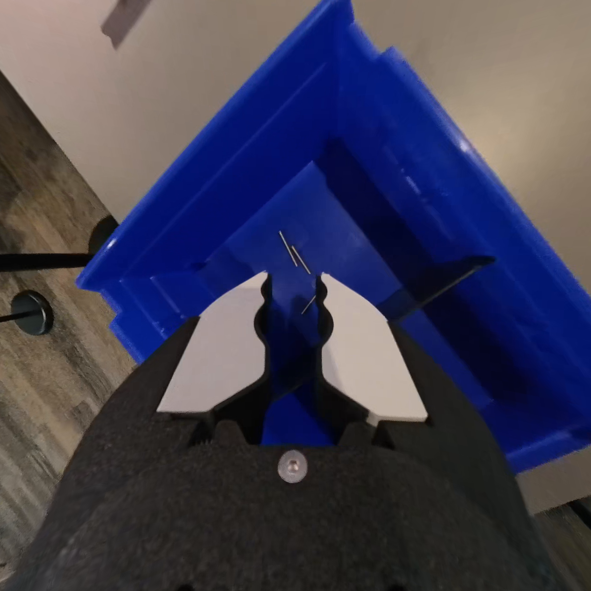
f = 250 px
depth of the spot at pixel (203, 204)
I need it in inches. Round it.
Approximately 7 inches.

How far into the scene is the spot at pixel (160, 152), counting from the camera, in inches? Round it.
About 9 inches.

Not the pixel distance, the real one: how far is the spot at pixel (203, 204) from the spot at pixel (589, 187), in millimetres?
Just about 278 millimetres.

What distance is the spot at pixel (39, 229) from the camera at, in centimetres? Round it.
I'd say 119 centimetres.

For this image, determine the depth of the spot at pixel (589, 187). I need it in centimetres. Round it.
Estimated at 18 centimetres.

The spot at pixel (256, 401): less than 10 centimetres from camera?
yep

